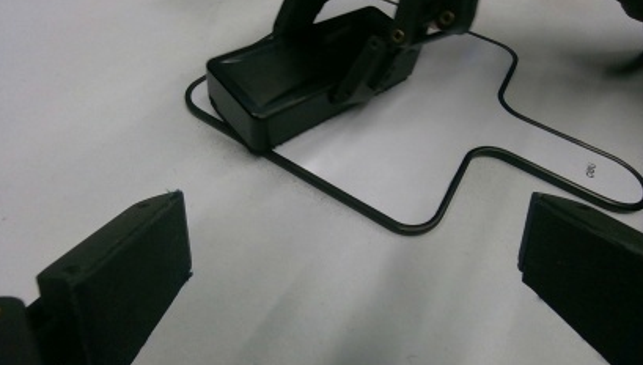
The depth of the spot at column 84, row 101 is 19.8 centimeters.
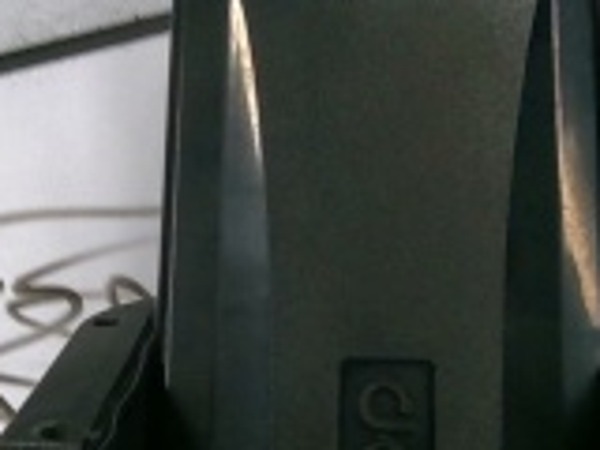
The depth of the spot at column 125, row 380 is 7.3 centimeters.
